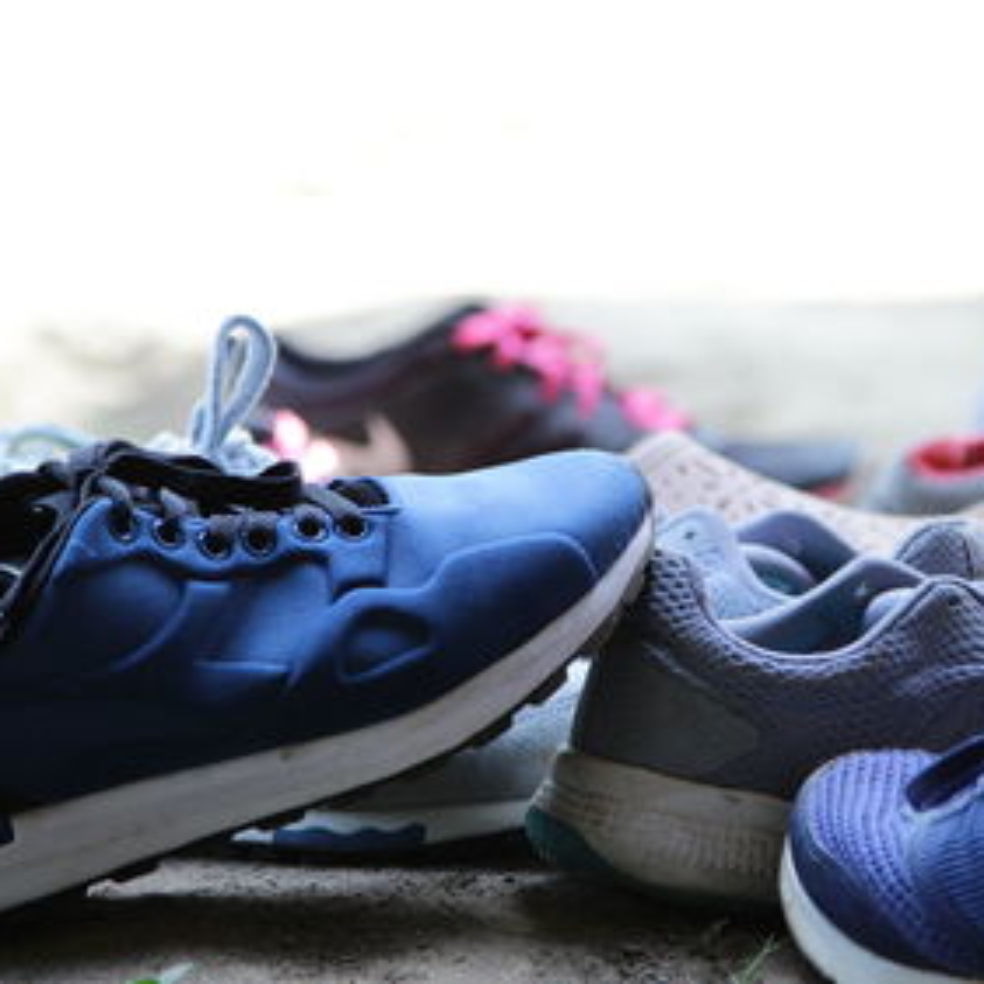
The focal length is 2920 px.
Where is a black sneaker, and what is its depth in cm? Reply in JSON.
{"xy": [492, 404], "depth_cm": 136.7}
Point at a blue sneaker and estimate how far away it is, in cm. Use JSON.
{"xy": [169, 670], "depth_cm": 78.2}
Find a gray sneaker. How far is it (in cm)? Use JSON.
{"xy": [772, 709], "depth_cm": 80.2}
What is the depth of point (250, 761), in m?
0.791
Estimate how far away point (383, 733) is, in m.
0.796
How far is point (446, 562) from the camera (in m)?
0.806
